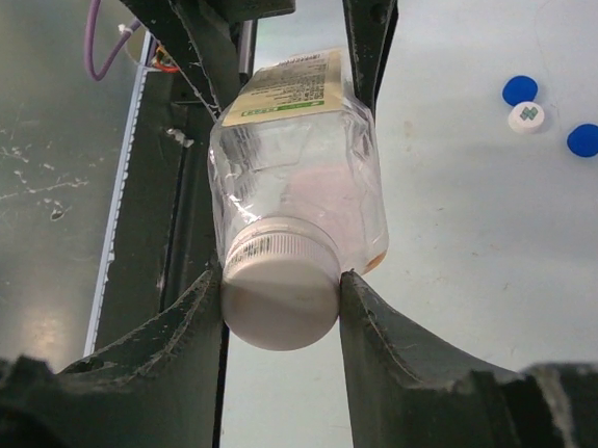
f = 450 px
Operator: Camera-relative depth: does the white cap near (281, 281) move closer or farther to get to the blue cap near (520, 90)?
[A] farther
[B] closer
Robot: A
Operator: Someone wants to drag the bottle to the blue cap near (520, 90). Do they drag it right or left in the picture?
[A] right
[B] left
Robot: A
Operator: To put the blue cap near (520, 90) where the white cap near (281, 281) is, should it go right or left in the photo?
[A] right
[B] left
Robot: B
Operator: To get the bottle over to the blue cap near (520, 90), would it have to move closer to the camera or farther from the camera?
[A] farther
[B] closer
Robot: A
